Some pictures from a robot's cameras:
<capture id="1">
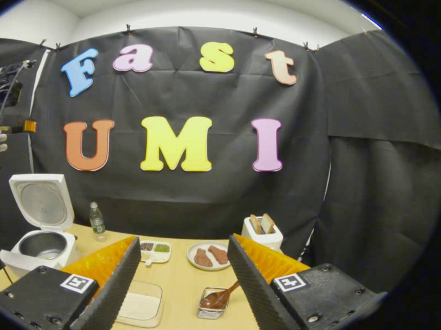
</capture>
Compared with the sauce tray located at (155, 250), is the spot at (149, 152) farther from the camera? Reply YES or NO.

YES

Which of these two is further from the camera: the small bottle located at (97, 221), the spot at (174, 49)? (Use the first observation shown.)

spot at (174, 49)

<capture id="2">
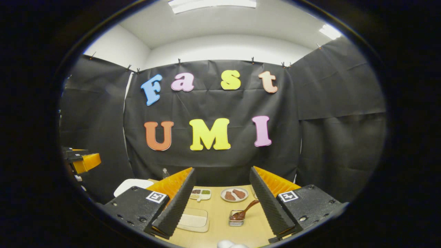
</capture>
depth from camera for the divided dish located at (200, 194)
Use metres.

0.659

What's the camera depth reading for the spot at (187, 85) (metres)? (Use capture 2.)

0.984

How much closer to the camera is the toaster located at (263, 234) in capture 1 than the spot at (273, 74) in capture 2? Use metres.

0.453

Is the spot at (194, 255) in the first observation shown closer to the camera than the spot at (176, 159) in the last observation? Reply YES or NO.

YES

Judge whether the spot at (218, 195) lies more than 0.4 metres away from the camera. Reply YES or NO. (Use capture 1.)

YES

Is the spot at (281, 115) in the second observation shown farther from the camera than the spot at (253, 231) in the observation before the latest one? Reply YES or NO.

YES

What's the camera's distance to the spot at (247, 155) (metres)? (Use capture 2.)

0.950

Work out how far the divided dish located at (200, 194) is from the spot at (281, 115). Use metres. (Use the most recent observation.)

1.099

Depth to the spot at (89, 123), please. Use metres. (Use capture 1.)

0.688

